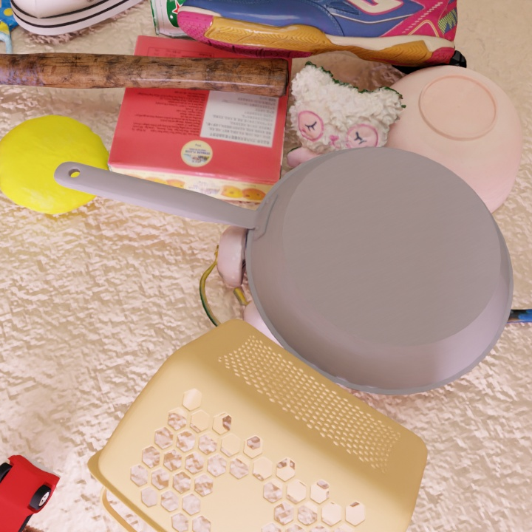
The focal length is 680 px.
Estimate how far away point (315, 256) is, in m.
0.468
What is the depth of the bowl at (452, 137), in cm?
59.4
